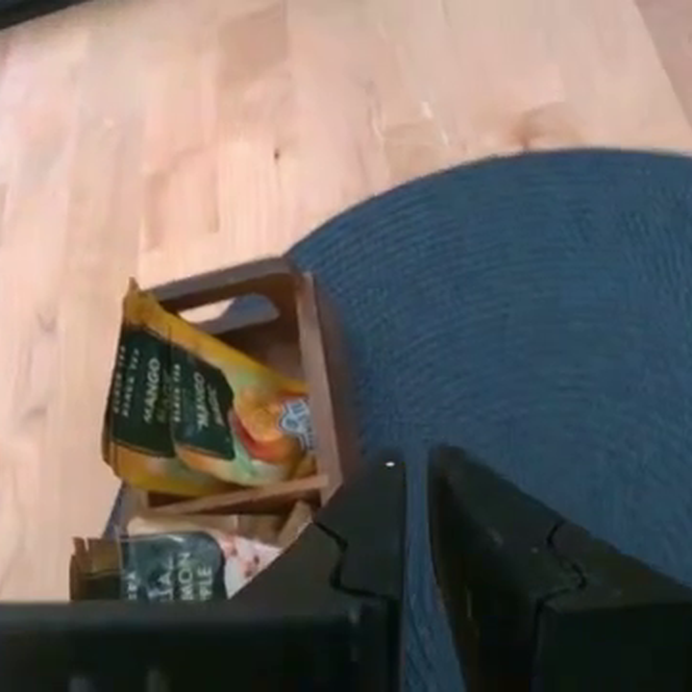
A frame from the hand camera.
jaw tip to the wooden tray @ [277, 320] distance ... 15.1 centimetres.
